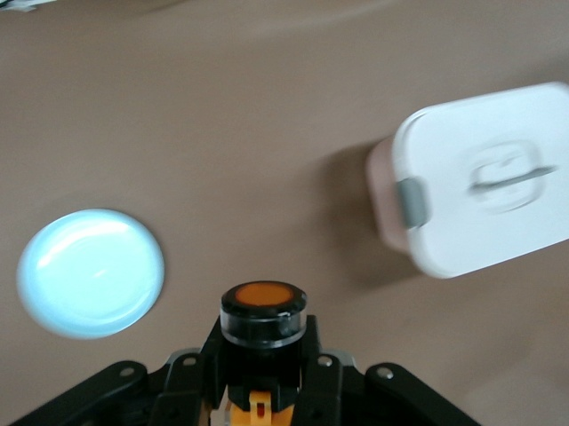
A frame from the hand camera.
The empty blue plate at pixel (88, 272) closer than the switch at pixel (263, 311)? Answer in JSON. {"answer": false}
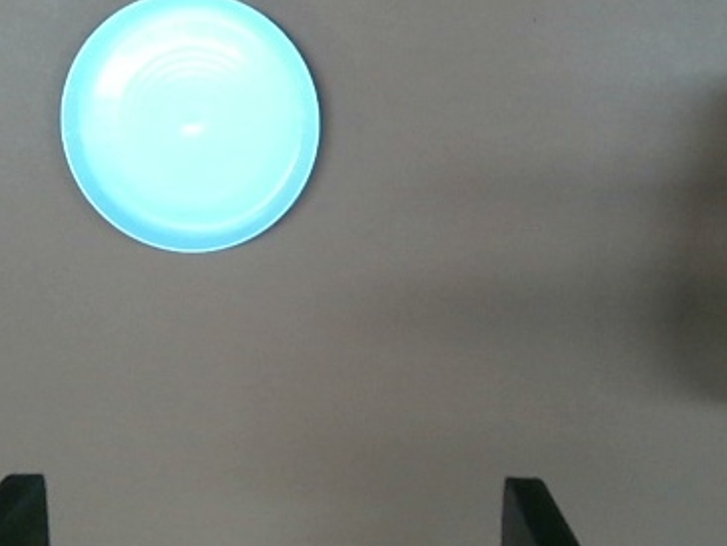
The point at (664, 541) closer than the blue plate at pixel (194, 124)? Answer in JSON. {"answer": false}
